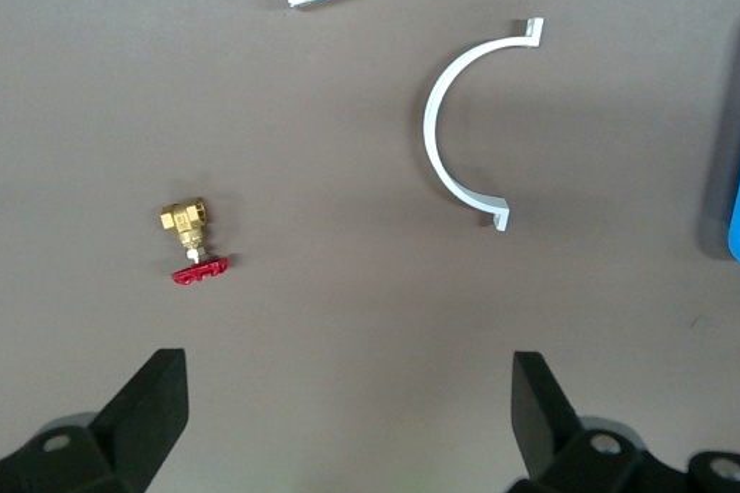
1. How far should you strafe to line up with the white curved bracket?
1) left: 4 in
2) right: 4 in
2
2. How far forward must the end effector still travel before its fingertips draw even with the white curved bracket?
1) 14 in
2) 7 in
1
